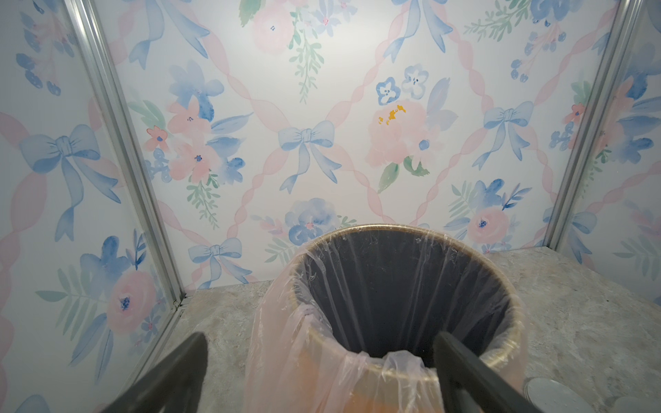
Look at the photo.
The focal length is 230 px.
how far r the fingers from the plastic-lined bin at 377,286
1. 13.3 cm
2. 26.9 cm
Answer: 2
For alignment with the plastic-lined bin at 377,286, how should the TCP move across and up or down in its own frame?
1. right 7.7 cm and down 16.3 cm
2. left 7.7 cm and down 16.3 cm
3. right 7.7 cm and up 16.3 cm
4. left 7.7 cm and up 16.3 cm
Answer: 1
